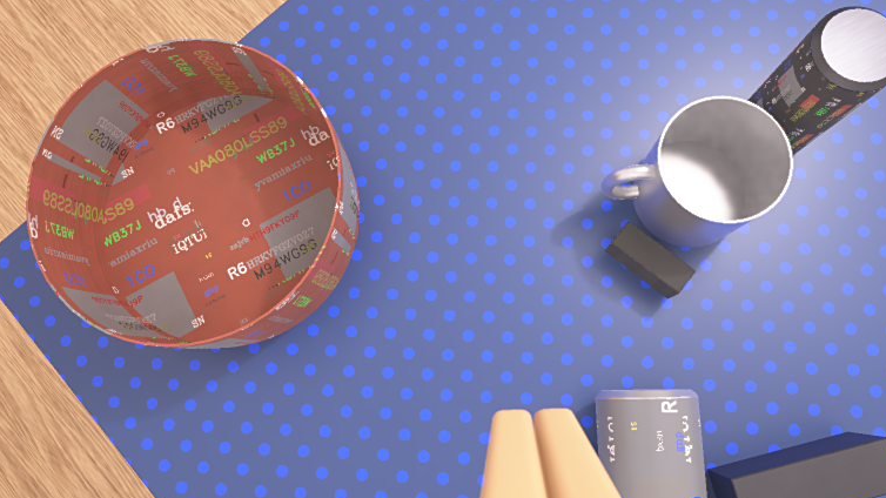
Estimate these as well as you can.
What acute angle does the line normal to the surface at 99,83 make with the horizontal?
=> 0 degrees
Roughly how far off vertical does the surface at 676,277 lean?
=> 90 degrees
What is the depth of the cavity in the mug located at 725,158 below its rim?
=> 7.9 centimetres
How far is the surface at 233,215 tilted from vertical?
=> 90 degrees
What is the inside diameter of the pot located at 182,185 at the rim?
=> 20.3 centimetres
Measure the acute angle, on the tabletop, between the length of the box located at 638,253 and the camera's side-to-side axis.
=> 39 degrees
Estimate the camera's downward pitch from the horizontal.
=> 79 degrees
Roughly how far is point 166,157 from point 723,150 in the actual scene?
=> 42.5 centimetres
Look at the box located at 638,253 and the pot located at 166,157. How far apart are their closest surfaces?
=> 18.2 centimetres
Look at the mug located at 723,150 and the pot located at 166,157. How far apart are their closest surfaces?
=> 17.3 centimetres
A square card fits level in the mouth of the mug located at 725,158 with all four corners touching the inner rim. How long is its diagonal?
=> 8.1 centimetres
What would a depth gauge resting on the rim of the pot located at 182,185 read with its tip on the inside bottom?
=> 8.4 centimetres
